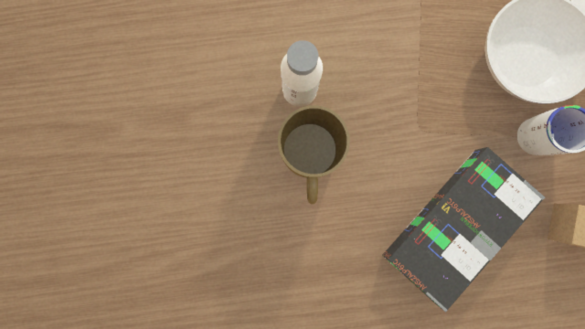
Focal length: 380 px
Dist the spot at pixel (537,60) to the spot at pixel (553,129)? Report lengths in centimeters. 8.7 centimetres
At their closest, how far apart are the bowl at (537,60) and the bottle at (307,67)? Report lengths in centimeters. 19.8 centimetres
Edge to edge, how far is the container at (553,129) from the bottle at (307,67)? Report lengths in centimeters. 25.2 centimetres
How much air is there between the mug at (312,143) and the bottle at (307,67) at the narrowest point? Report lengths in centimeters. 1.9 centimetres
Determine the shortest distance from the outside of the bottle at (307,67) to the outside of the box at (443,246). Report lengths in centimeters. 19.1 centimetres
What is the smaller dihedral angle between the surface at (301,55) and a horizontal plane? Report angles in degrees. 0°
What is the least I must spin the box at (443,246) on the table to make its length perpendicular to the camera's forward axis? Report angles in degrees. 48°
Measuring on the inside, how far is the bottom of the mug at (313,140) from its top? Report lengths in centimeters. 8.5 centimetres
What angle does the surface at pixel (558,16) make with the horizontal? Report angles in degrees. 48°
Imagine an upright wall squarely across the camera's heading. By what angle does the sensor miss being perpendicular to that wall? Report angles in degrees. 4°
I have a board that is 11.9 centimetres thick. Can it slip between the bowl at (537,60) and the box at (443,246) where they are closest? no
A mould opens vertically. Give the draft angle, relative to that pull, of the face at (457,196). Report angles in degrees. 90°
